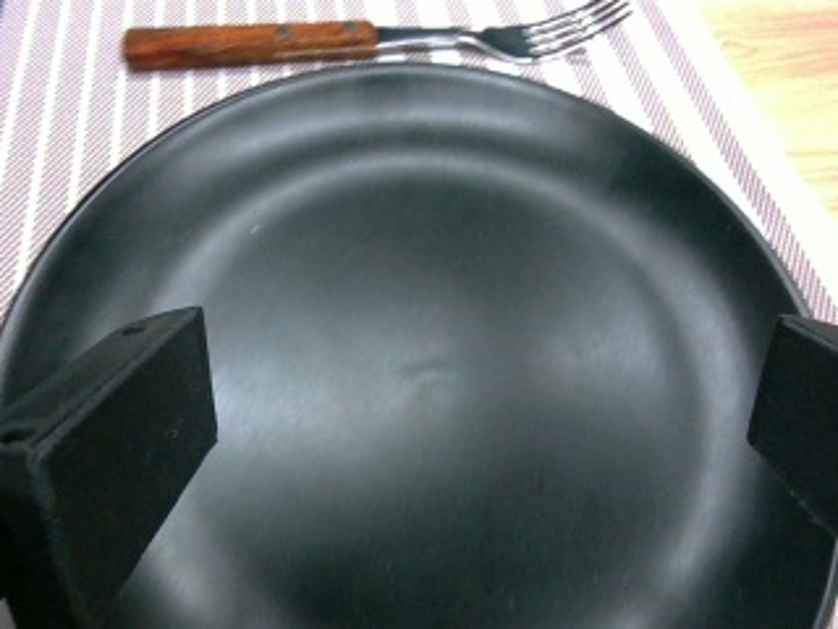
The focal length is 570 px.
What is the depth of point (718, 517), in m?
0.149
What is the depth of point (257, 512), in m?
0.148
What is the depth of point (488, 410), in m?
0.164
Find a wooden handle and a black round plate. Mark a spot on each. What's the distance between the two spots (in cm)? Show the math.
Wooden handle: at (192, 45), depth: about 22.0 cm
Black round plate: at (493, 294), depth: about 18.0 cm
Offset in the image plane: about 15.0 cm
Depth offset = 22.0 - 18.0 = 4.0 cm
Distance = sqrt(offset in the image plane^2 + depth offset^2) = sqrt(15.0^2 + 4.0^2) = 15.5 cm
